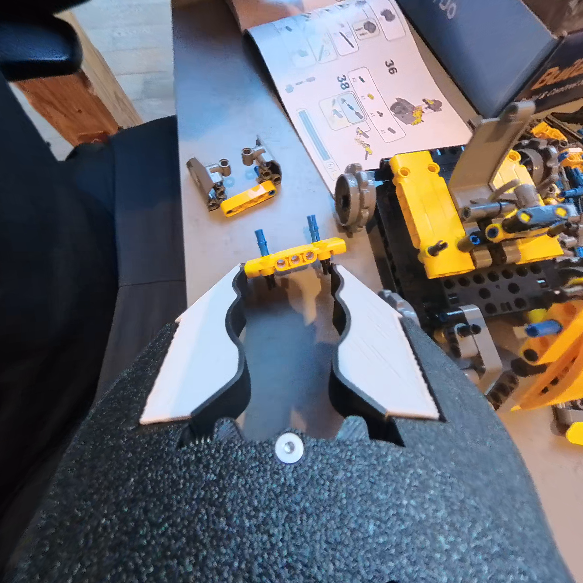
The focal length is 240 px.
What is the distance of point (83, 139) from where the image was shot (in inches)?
30.58

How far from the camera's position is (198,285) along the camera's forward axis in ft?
0.52

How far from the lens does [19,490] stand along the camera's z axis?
18.7 cm

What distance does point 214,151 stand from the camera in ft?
0.60

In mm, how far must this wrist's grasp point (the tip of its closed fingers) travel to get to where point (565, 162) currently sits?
219

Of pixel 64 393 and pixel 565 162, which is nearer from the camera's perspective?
pixel 565 162

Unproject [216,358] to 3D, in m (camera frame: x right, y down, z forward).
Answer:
(-0.024, 0.021, 0.077)

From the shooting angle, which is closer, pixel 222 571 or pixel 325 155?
pixel 222 571

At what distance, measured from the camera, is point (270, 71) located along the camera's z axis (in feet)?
0.63

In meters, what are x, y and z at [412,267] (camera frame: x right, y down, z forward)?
(0.069, -0.014, 0.139)

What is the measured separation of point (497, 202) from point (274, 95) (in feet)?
0.60

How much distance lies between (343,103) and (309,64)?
42 millimetres

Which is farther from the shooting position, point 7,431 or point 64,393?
point 64,393

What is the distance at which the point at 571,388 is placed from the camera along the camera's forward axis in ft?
0.30

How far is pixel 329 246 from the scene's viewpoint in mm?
132

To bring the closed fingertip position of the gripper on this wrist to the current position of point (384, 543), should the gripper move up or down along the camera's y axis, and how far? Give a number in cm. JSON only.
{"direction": "down", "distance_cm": 5.5}

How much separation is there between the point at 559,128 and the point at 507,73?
0.07m

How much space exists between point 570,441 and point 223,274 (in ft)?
0.73

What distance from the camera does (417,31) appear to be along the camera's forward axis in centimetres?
22.4

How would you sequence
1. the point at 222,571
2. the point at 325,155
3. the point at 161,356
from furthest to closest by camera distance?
1. the point at 325,155
2. the point at 161,356
3. the point at 222,571

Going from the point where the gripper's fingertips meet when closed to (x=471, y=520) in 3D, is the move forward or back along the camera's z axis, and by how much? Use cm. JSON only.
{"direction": "back", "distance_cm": 11.1}

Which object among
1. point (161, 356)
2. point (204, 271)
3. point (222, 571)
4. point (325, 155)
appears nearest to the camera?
point (222, 571)

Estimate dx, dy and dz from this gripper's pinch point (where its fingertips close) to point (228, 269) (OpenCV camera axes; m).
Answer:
(-0.041, -0.001, 0.008)

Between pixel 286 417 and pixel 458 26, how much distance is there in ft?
1.01

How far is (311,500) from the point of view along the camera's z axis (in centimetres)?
4.4

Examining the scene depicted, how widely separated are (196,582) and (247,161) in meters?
0.18

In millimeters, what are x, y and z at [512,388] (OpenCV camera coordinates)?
(96, 42, 106)
